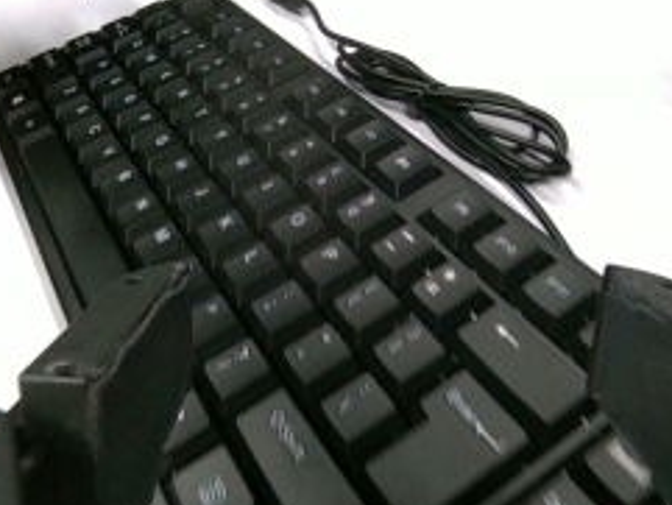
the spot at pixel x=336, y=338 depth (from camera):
15.8 centimeters.
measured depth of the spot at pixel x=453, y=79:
26.3 centimeters.
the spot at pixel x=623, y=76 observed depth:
24.9 centimeters.
